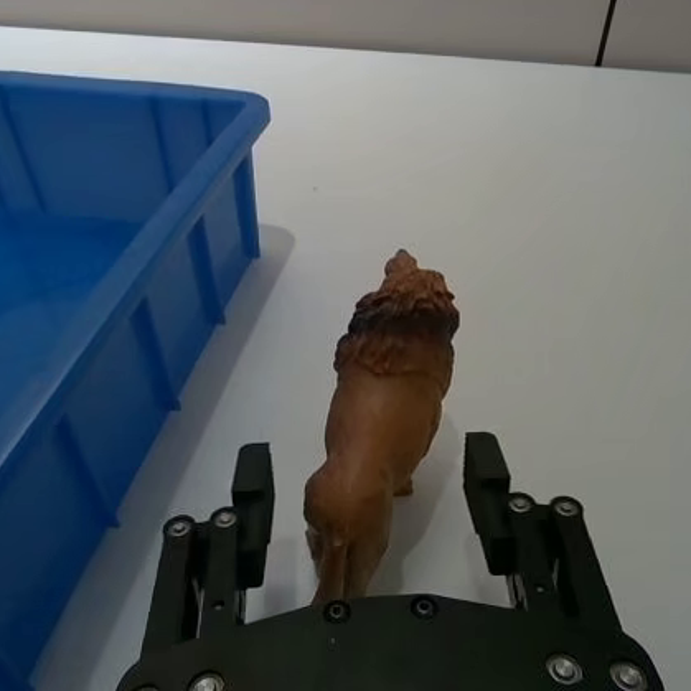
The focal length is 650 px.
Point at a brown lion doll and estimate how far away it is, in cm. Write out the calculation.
Pixel: (386, 368)
Edges: (327, 419), (431, 442)
Apparent size = √((431 - 327)² + (442 - 419)²) = 107 px
True size ≈ 3.0 cm
Depth = focal length · true size / apparent size = 650 · 3.0 / 107 = 18.2 cm
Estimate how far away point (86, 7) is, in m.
0.556
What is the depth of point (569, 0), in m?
0.485
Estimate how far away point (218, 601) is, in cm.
12.4
